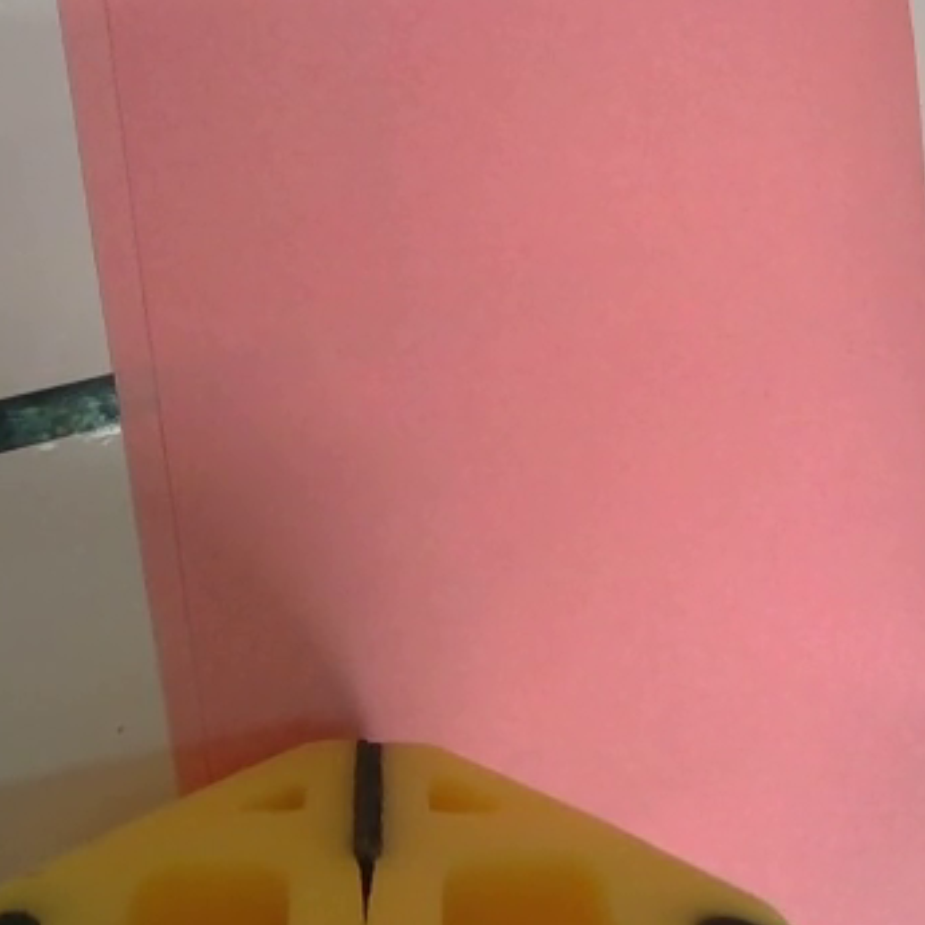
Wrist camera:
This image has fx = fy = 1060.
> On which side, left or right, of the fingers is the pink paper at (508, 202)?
Right, that's it.
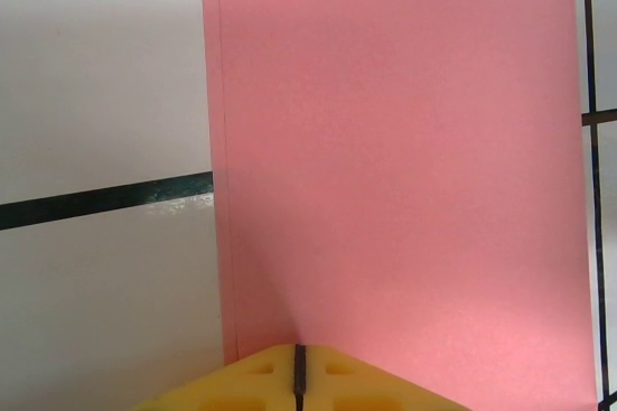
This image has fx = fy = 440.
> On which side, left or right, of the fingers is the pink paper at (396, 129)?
Right, that's it.
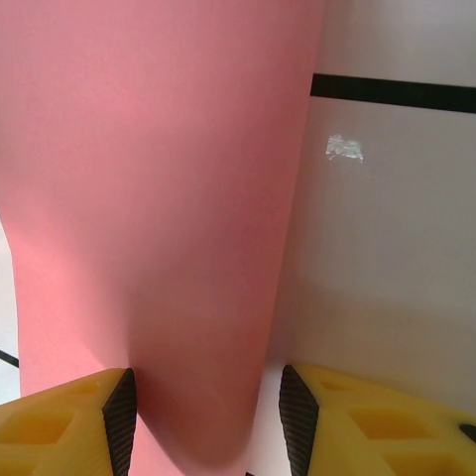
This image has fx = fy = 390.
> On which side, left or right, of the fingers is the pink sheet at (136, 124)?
Left, that's it.
